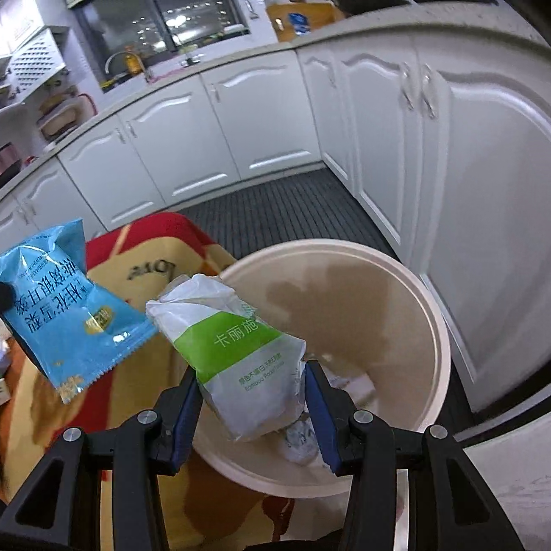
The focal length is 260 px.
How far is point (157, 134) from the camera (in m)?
1.07
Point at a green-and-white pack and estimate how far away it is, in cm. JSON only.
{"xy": [246, 364], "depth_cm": 10.4}
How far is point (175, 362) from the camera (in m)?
0.22
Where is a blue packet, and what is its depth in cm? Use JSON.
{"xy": [71, 326], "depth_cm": 12.0}
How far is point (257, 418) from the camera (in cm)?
10.1
